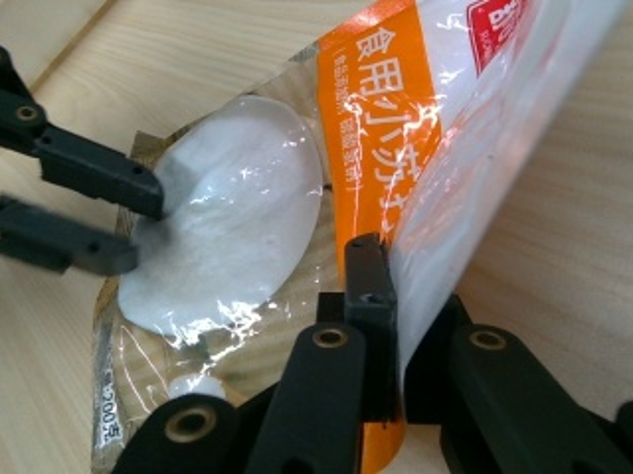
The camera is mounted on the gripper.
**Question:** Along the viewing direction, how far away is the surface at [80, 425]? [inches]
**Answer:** I'd estimate 6.6 in.

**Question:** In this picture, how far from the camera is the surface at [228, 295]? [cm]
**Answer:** About 13.4 cm.

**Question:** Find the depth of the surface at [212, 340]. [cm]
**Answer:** Approximately 13.2 cm.

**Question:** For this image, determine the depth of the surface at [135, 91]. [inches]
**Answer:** Depth: 10.4 in.

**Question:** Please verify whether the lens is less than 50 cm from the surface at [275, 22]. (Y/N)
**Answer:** Y

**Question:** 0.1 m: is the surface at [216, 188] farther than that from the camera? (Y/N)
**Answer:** Y

